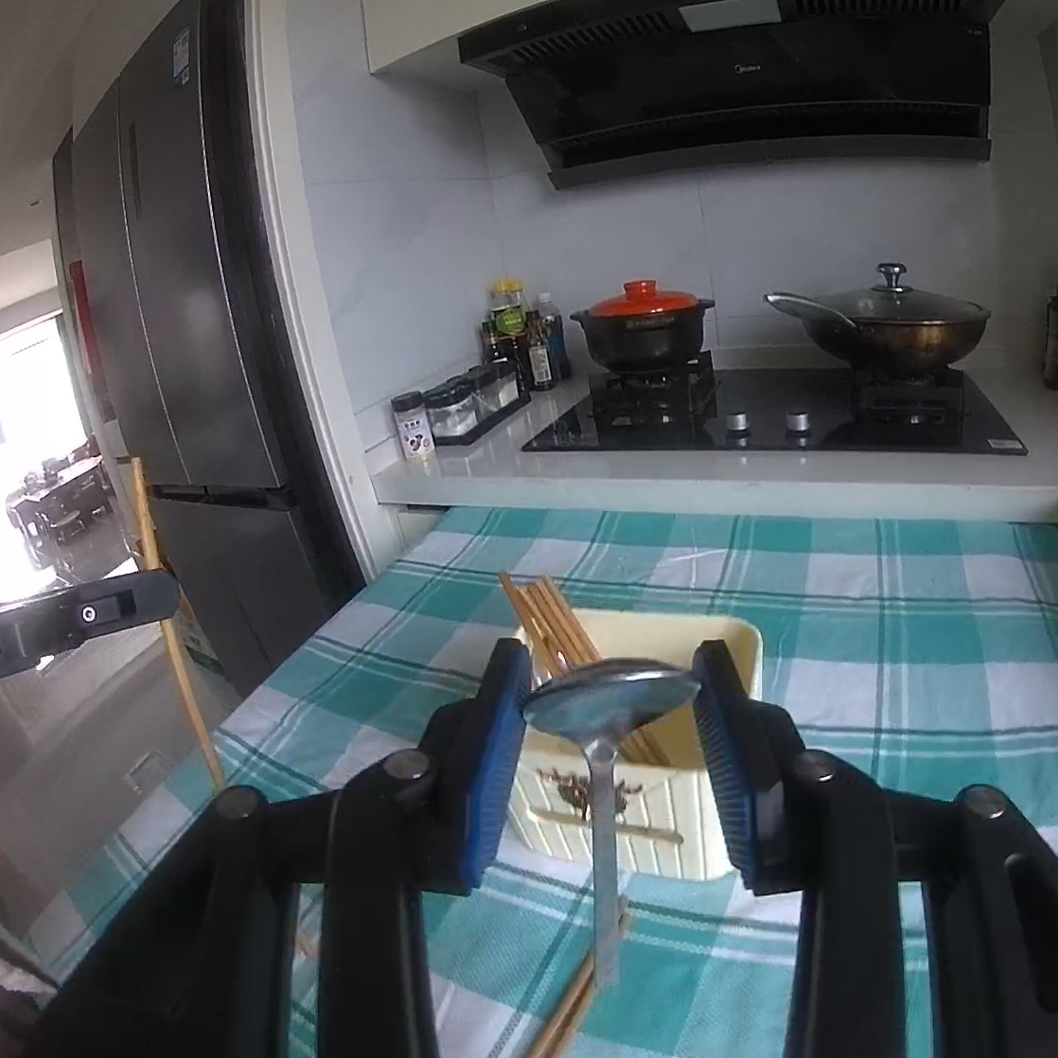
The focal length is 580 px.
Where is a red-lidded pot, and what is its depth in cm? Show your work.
Location: (641, 323)
Edge pixels: (585, 339), (705, 314)
Apparent span = sqrt((705 - 585)**2 + (339 - 314)**2) = 123 px
Real span ~ 20.9 cm
Depth = focal length * real span / apparent span = 580 * 20.9 / 123 = 98.6 cm
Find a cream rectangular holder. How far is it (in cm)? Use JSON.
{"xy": [666, 830], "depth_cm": 29.0}
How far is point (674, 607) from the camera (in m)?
0.587
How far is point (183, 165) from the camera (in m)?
0.717
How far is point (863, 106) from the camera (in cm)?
78.7
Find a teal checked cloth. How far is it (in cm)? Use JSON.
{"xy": [902, 650], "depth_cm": 46.5}
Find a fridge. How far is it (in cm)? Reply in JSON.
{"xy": [174, 299], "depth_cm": 87.4}
